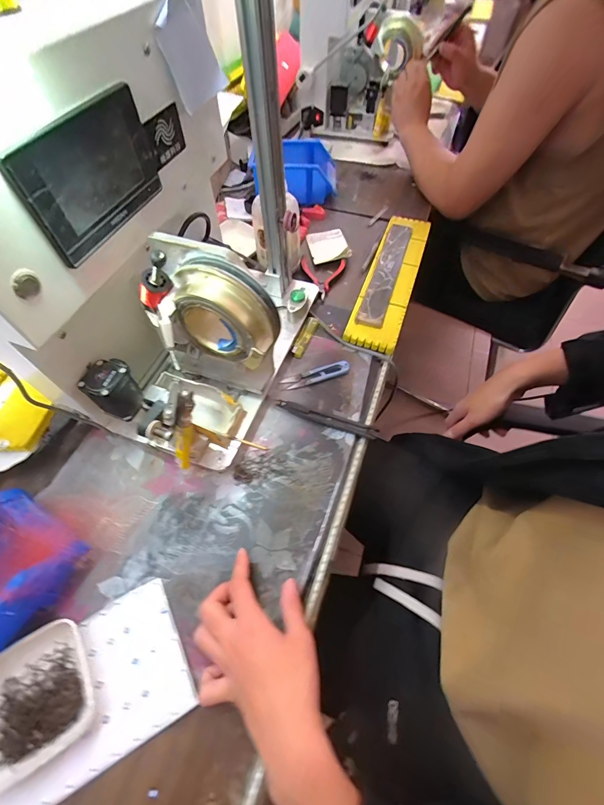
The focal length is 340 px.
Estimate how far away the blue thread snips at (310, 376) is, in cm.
49.9
